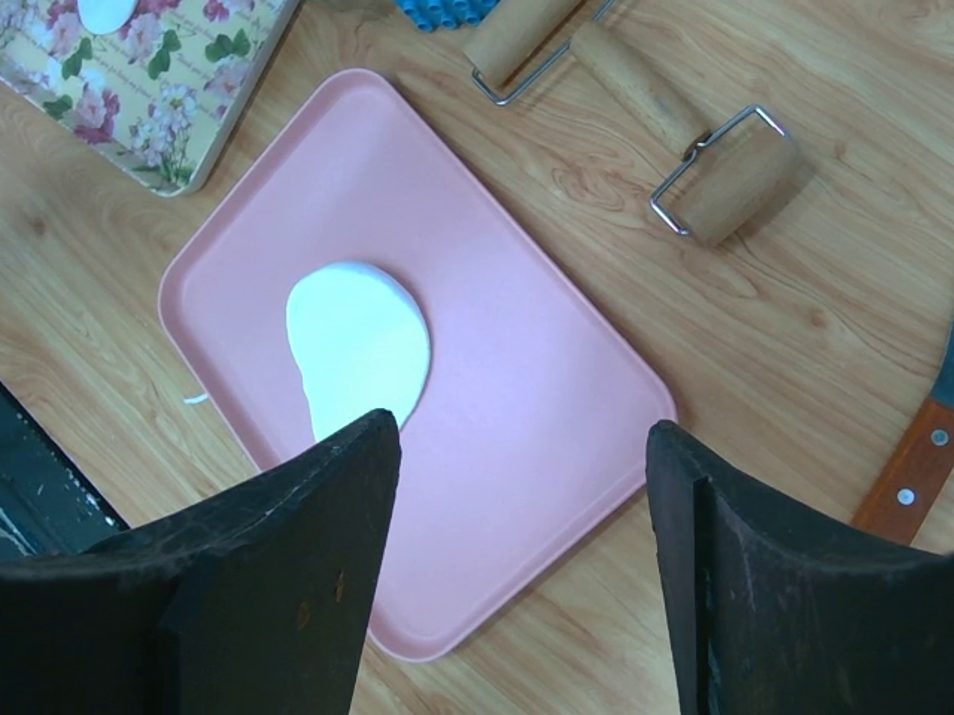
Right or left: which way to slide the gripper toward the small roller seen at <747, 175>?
right
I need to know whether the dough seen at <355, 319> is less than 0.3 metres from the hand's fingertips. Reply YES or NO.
YES
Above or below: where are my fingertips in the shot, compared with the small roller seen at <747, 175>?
below
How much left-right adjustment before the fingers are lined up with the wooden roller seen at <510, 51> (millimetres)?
14 millimetres left
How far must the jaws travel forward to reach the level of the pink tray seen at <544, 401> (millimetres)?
123 millimetres
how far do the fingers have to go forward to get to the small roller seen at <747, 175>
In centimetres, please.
17.6 centimetres
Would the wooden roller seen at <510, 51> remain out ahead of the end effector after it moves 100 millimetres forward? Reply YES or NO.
YES
